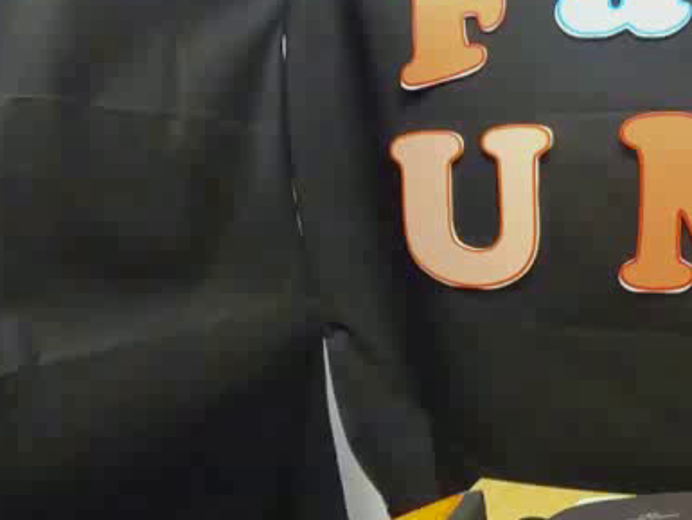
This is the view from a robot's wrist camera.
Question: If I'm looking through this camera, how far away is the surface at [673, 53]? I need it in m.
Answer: I'd estimate 0.751 m.

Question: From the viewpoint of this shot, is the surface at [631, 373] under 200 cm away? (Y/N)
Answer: Y.

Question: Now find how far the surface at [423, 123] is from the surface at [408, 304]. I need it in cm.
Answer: Best guess: 41.0 cm.

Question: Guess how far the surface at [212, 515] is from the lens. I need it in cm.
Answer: 94.0 cm or so.

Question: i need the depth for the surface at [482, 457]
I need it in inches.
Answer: Estimated at 42.3 in.

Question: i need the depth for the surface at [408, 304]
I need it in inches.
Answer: Looks like 46.2 in.

